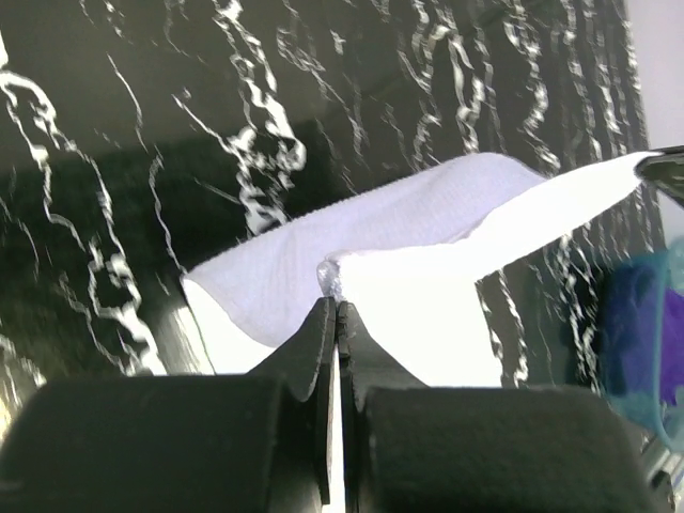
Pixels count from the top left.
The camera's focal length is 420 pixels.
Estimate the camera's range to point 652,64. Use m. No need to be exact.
0.62 metres.

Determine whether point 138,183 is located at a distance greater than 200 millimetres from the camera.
Yes.

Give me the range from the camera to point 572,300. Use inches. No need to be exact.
19 inches.

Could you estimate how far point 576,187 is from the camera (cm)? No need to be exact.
24 centimetres.

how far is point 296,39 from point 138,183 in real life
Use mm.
153 millimetres.

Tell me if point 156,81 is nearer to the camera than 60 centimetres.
Yes.

